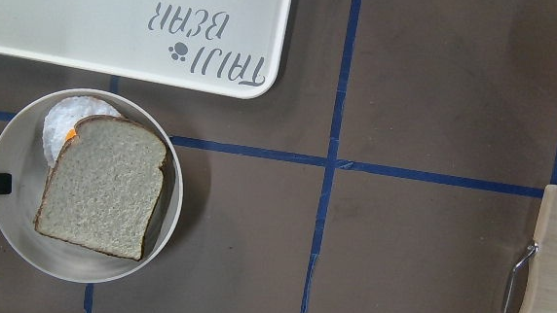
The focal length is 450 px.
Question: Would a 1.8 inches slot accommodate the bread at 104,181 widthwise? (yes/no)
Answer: No.

